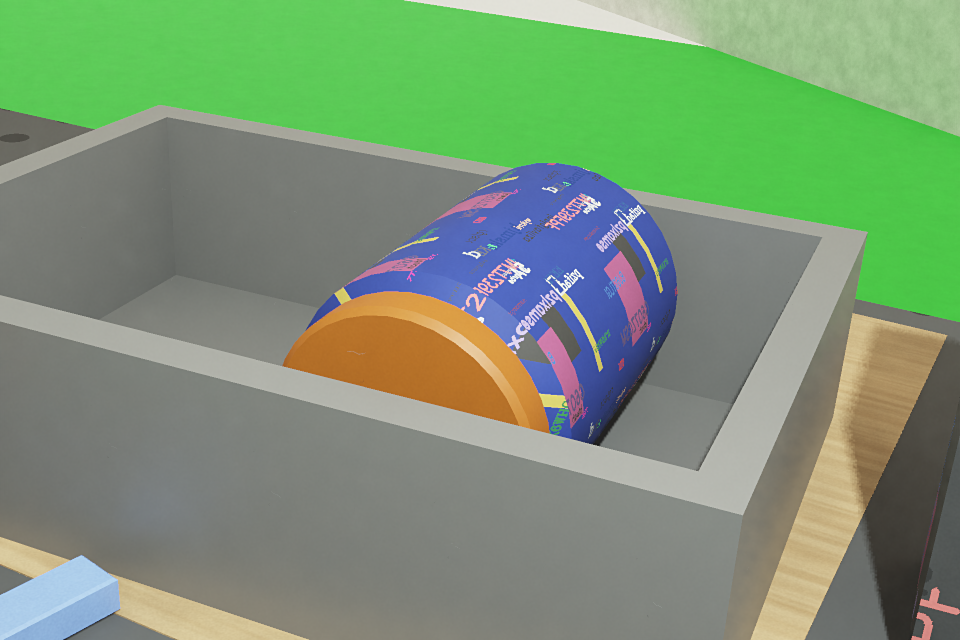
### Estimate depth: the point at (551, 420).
356 mm

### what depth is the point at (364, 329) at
350 mm

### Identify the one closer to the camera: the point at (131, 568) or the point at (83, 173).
the point at (131, 568)

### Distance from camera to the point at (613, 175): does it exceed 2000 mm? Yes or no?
yes

